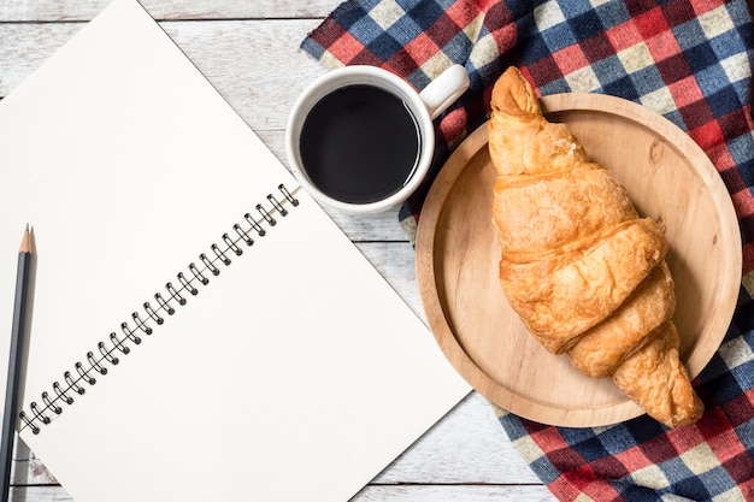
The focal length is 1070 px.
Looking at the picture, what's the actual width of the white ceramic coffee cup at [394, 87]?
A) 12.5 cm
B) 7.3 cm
B
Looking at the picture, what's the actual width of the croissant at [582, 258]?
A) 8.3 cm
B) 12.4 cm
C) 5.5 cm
A
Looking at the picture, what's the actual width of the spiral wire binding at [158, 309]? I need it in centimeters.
1.3 cm
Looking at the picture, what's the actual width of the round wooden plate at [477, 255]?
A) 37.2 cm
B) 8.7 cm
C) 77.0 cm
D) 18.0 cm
D
